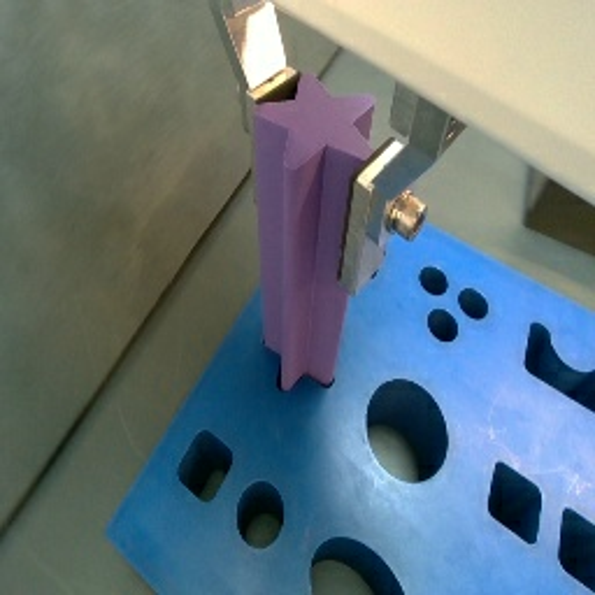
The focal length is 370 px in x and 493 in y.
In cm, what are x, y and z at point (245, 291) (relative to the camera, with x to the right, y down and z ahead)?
(-3.7, -0.5, 30.1)

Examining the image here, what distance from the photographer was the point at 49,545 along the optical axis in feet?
0.70

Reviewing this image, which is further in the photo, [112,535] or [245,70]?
[112,535]

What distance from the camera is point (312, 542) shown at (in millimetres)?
171

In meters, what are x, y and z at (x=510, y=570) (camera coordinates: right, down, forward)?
(0.101, 0.094, 0.166)

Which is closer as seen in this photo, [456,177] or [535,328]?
[535,328]

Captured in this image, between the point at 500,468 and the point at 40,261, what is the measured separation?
0.946 feet

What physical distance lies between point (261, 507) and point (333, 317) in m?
0.10

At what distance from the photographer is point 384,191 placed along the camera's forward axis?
0.362 feet

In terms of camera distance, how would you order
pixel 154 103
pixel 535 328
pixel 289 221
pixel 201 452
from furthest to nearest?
pixel 154 103
pixel 535 328
pixel 201 452
pixel 289 221

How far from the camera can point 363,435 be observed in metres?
0.19

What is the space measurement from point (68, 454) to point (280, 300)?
17.5 centimetres

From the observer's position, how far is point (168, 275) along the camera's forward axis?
0.30 m

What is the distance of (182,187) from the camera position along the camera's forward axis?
0.32 m

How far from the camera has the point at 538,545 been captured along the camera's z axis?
0.560ft

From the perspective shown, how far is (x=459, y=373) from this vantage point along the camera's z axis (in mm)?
211

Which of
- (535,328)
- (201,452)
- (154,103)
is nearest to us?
(201,452)

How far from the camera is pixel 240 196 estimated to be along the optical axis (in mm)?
356

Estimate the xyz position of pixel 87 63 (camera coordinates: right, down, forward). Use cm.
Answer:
(-14.8, -12.9, 26.3)

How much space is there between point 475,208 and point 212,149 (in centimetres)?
25.4

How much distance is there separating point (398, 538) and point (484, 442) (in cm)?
6.3

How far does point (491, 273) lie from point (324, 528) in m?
0.17

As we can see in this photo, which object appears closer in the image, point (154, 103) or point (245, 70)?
point (245, 70)
